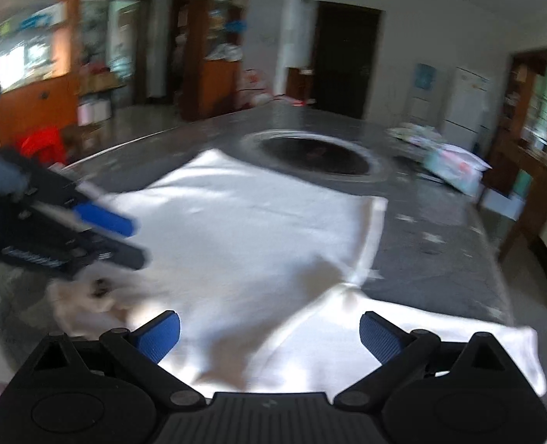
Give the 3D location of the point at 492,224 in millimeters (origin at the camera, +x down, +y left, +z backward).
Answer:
(-20, -2023, -2106)

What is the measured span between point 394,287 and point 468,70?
416.9 cm

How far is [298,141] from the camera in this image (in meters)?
0.646

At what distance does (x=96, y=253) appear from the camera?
15.9 centimetres

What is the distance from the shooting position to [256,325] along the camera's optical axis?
0.640 ft

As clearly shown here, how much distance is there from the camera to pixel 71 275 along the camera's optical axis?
13.3 centimetres

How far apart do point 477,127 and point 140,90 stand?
527.2 cm

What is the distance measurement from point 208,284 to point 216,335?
5.2 cm

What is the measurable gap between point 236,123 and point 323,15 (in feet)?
14.188

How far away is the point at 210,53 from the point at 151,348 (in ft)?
12.509

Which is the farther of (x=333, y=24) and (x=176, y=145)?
(x=333, y=24)

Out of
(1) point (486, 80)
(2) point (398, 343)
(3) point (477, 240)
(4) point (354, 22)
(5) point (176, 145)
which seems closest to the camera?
(2) point (398, 343)

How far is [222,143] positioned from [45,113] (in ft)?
6.187

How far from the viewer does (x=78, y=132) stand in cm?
163.6

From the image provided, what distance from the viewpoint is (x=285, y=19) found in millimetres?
3138

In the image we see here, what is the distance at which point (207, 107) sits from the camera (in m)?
3.383

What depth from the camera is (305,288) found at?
0.235 metres

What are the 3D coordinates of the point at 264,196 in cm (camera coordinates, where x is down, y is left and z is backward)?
(-3.3, 1.2, -37.2)

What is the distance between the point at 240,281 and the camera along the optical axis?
0.774 ft

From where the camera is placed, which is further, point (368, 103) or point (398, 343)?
point (368, 103)

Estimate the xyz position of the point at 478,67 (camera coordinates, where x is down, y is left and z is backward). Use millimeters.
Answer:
(-2326, -2969, -2945)

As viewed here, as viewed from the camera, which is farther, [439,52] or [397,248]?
[439,52]

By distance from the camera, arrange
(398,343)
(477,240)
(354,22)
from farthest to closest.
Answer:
(354,22)
(477,240)
(398,343)
